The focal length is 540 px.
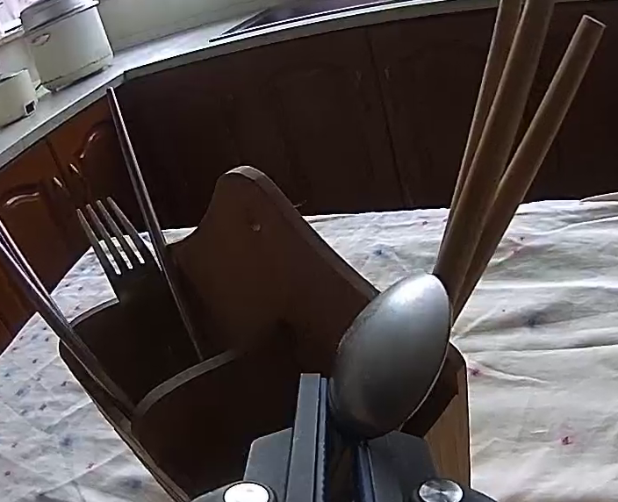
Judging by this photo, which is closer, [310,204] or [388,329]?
[388,329]

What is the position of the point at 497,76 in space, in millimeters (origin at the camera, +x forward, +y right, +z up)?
(99, 37, 35)

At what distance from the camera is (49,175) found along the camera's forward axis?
119.3 centimetres

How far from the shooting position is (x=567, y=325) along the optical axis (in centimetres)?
30.8

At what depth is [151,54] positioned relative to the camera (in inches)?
61.04

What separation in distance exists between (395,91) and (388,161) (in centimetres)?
19.8

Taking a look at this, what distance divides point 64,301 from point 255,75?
959mm

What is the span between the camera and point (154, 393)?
0.159m

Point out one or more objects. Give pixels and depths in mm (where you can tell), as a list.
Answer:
- fork (114, 233)
- wooden utensil holder (244, 341)
- metal spoon (391, 354): 97 mm

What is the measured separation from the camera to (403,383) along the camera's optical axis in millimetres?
96

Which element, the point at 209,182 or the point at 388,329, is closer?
the point at 388,329

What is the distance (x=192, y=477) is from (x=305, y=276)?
73 millimetres

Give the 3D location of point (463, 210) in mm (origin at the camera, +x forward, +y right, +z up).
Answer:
(104, 31, 8)

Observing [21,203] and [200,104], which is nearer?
[21,203]

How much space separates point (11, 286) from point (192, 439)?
3.674ft

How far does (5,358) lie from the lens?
0.449 meters

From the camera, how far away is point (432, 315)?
9.9 centimetres

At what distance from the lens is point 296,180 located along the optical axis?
148.5 cm
